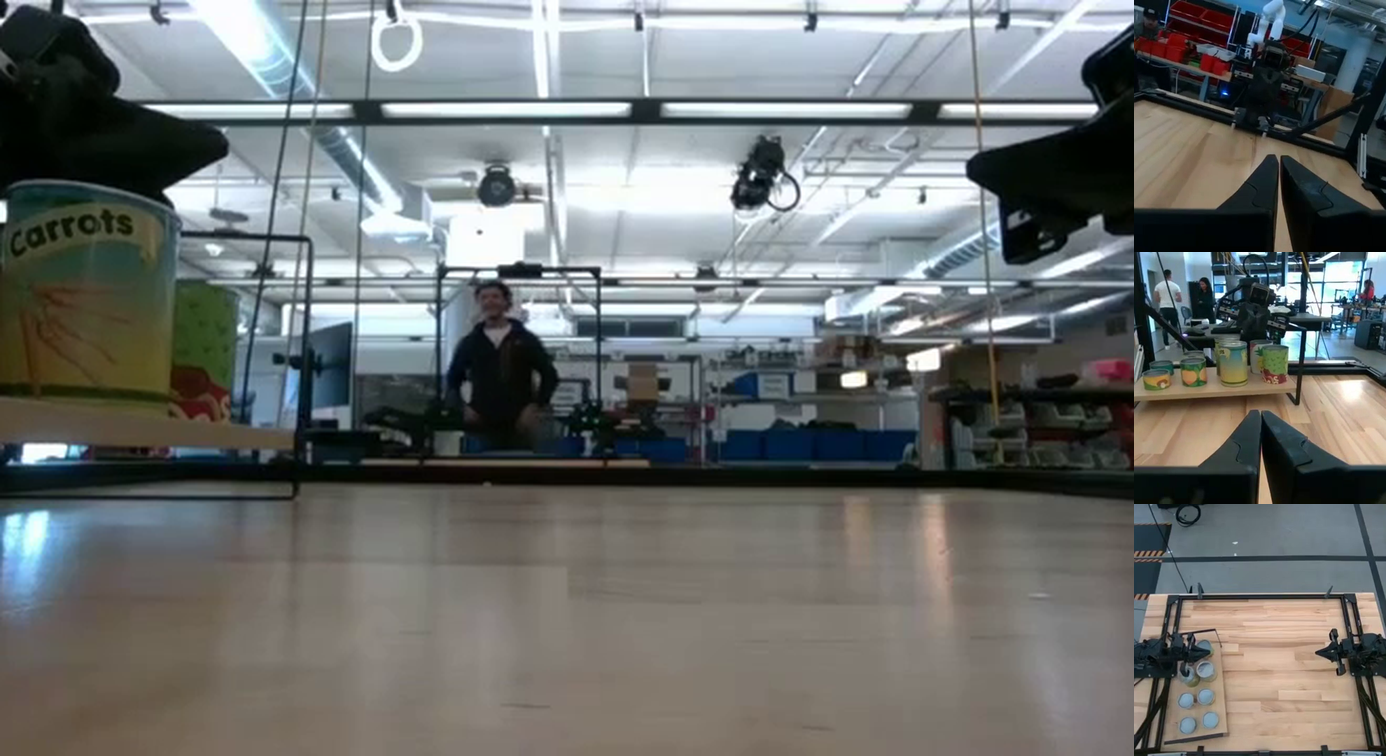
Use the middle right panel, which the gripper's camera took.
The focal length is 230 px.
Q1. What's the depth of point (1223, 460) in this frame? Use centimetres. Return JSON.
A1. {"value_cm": 6.0}

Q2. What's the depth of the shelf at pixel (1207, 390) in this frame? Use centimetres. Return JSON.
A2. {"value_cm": 52.5}

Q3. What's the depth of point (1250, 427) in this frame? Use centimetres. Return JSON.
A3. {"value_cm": 8.5}

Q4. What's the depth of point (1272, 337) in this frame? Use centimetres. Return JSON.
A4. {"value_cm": 62.9}

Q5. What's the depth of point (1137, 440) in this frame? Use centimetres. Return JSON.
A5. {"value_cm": 40.1}

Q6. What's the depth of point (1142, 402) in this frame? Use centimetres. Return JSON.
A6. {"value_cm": 54.9}

